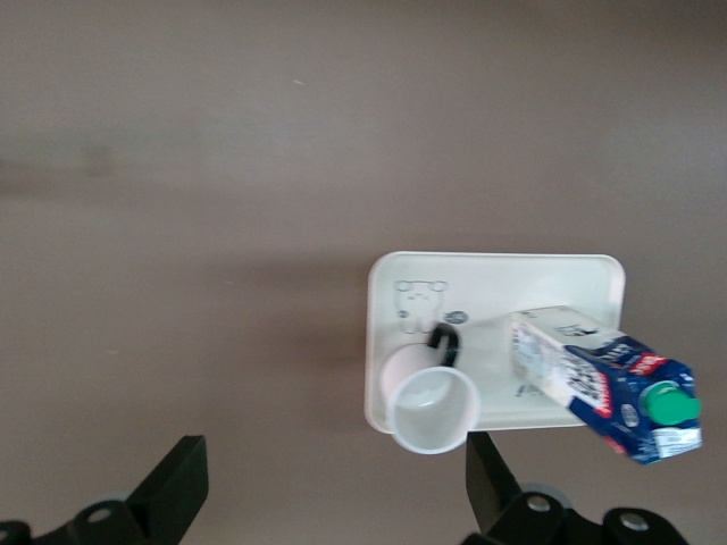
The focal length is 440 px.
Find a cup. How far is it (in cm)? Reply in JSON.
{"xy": [429, 397], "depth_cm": 52.8}
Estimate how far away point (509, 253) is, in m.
0.504
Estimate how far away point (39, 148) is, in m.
0.426
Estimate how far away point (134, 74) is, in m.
0.424
